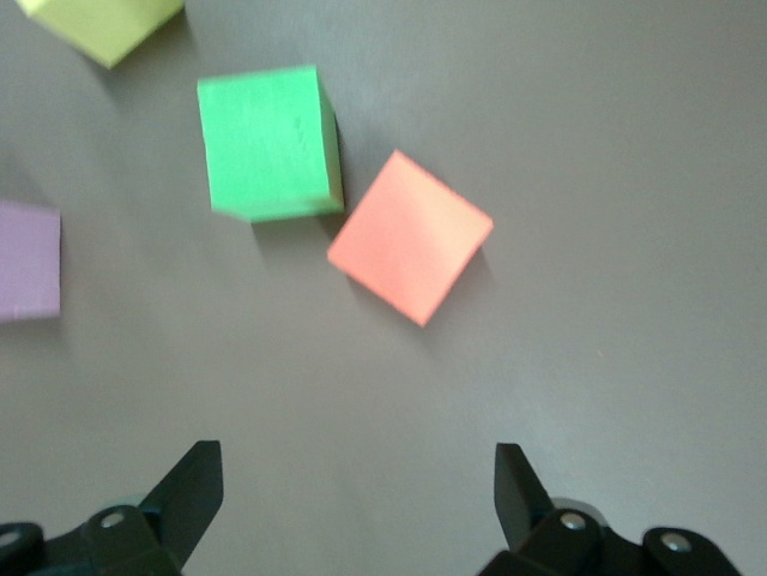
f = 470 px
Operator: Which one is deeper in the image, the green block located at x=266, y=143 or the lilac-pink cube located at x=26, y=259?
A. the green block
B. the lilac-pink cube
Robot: B
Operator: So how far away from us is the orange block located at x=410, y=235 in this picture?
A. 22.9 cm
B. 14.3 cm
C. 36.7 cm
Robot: A
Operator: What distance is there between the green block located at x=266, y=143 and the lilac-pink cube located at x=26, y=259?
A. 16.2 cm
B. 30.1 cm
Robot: A
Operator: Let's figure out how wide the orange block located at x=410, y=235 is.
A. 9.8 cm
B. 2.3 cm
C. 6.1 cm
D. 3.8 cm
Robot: C
